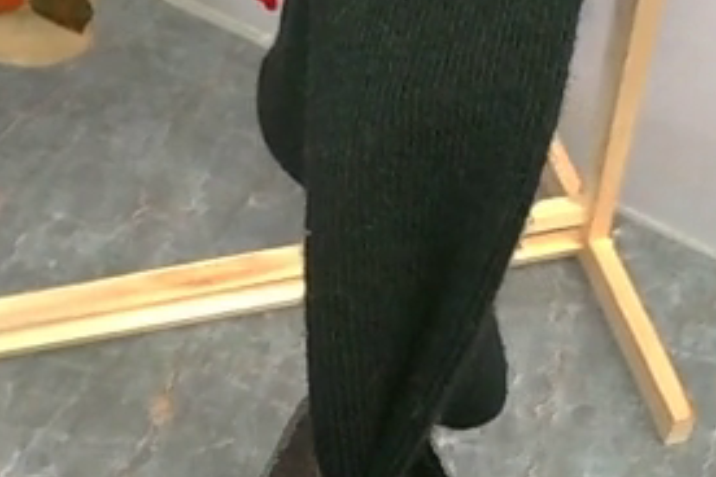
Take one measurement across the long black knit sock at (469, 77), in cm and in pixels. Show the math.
Physical size ≈ 2.6 cm
Edge pixels: (308, 47), (560, 94)
Size in the image = √((560 - 308)² + (94 - 47)²) = 256 px
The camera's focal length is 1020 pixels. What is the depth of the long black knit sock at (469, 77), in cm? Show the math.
Depth = focal length × physical size / size in the image = 1020 × 2.6 / 256 = 10.4 cm
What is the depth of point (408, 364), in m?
0.101
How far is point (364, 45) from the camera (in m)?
0.100
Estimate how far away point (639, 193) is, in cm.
64.0
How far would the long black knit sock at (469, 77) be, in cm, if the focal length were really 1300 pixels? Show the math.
Depth = focal length × physical size / size in the image = 1300 × 2.6 / 256 = 13.2 cm
